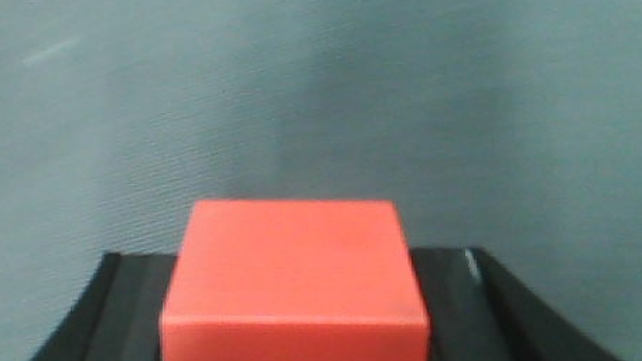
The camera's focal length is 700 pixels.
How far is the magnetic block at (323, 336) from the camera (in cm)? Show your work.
True size ≈ 3.4 cm
Edges: (161, 336), (427, 336)
Size in the image = 427 − 161 = 266 px
Depth = focal length × true size / size in the image = 700 × 3.4 / 266 = 8.9 cm
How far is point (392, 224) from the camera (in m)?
0.109
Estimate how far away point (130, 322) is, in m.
0.094
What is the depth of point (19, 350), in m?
0.215
